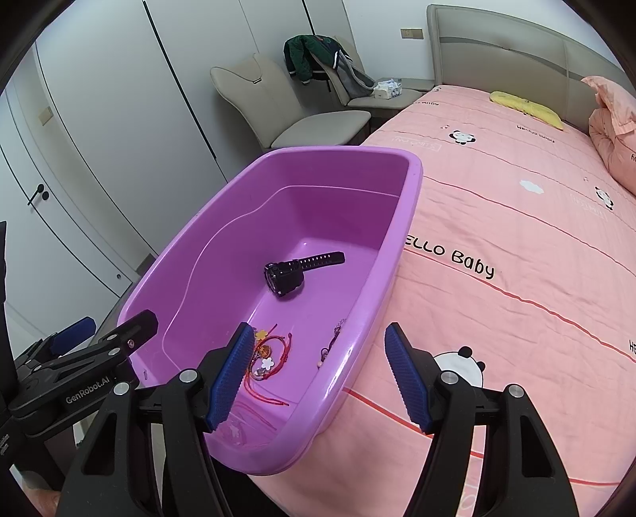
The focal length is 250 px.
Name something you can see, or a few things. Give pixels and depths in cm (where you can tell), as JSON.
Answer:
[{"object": "purple plastic tub", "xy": [413, 186], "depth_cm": 22.0}, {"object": "pink bedspread", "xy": [516, 222], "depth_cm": 38.3}, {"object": "dark beaded chain", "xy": [327, 349]}, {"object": "yellow pillow", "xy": [524, 107]}, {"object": "black watch", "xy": [286, 273], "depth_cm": 37.0}, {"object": "pink quilt", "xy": [530, 245]}]

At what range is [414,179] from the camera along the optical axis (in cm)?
22.6

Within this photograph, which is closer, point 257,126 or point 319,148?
point 319,148

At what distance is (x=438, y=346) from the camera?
0.293m

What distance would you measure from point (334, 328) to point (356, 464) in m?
0.196

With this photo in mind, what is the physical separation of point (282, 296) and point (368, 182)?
0.226 metres

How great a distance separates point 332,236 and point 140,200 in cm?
92.1

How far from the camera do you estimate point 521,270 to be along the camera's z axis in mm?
321

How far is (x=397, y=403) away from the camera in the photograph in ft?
0.861

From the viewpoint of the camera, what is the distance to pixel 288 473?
23.1 cm

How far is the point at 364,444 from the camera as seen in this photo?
0.240 meters

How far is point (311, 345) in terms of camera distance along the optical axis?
1.112 feet

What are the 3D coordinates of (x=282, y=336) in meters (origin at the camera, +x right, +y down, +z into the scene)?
(-0.056, 0.098, 0.356)

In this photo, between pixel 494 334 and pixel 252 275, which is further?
pixel 252 275

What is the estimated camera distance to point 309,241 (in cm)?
46.6

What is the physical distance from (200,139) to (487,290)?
1.202m

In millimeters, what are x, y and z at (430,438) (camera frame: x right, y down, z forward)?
(134, 202, 223)

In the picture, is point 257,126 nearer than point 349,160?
No
